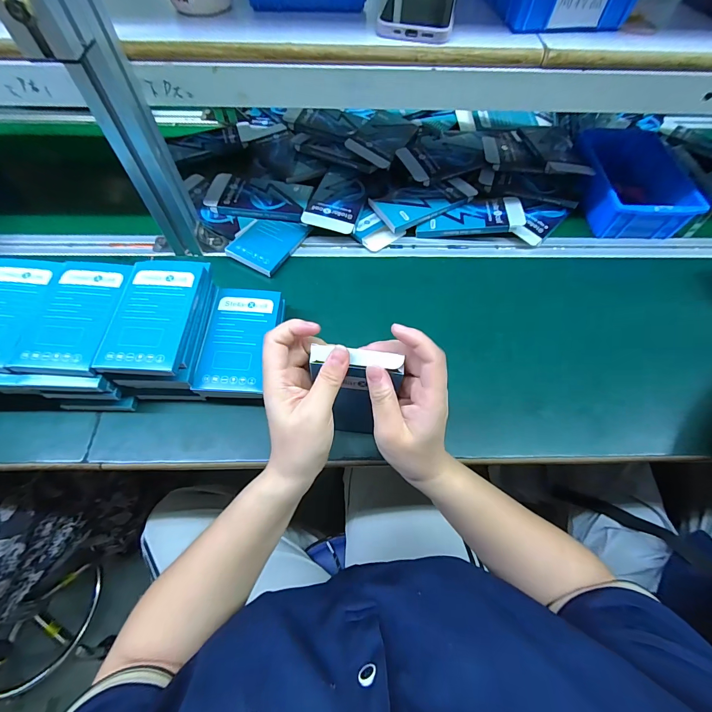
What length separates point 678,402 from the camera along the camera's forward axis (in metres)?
0.428

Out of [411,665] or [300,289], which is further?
[300,289]

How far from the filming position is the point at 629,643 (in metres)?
0.213

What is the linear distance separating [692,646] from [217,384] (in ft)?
1.414

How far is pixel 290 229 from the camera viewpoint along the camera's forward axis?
52.1 cm

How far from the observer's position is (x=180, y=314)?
367 millimetres

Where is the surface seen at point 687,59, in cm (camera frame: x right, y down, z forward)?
(33.2, -29.7, 35.0)

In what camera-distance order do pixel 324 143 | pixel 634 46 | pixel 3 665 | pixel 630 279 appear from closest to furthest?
pixel 634 46, pixel 630 279, pixel 324 143, pixel 3 665

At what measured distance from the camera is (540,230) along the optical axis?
0.534 meters

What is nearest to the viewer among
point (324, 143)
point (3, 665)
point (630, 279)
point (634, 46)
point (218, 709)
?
point (218, 709)

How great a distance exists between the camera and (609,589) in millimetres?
293

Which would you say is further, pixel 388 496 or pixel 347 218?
pixel 388 496

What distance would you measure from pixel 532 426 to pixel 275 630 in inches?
12.87

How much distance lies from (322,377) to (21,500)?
1.810 feet

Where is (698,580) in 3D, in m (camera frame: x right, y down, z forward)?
(0.454, 0.297, 0.463)

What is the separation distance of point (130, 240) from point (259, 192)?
8.31 inches

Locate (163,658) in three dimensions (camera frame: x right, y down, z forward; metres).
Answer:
(-0.155, 0.243, 0.281)

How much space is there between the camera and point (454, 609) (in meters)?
0.243

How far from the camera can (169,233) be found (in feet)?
1.551

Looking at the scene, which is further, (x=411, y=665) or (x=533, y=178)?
(x=533, y=178)

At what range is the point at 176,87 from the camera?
0.362 m

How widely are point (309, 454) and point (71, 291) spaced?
32.3 cm

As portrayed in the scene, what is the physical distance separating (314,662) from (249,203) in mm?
542
